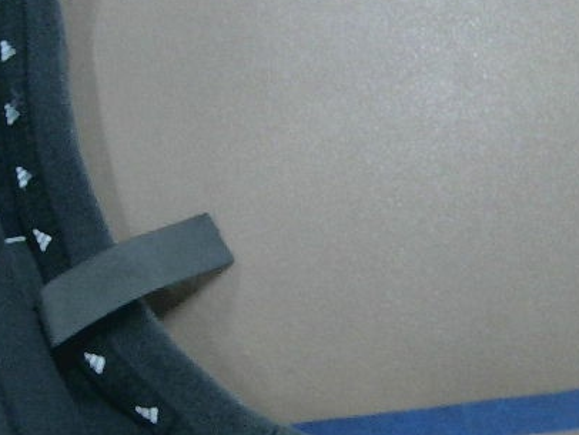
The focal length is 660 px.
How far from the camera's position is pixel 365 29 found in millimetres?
198

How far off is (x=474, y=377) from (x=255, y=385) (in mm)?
57

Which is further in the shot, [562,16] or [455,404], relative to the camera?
[562,16]

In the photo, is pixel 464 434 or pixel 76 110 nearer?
pixel 464 434

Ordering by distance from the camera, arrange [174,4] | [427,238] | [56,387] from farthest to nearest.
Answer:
[174,4] > [427,238] > [56,387]

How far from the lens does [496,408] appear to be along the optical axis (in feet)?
0.560

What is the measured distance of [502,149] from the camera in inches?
7.38

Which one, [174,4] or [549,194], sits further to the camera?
[174,4]

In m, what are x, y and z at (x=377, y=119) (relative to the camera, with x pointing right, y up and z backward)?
(0.025, 0.028, -0.192)

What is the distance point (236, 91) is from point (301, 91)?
1.9 centimetres

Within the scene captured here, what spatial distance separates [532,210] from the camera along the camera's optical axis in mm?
183

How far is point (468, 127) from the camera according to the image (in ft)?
0.622

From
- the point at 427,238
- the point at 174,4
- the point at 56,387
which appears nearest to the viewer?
the point at 56,387

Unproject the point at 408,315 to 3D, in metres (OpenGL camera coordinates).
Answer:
(0.032, -0.026, -0.177)

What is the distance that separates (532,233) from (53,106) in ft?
0.458

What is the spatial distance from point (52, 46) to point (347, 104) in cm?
9.0

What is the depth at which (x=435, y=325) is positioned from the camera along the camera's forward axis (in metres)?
0.176

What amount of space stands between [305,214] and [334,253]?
0.045ft

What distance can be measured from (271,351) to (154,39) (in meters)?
0.101

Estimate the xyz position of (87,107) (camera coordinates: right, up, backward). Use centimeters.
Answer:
(-6.1, 3.3, -19.8)

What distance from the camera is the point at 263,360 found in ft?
0.579

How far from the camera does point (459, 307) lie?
0.177 m

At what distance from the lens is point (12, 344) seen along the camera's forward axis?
0.525 feet
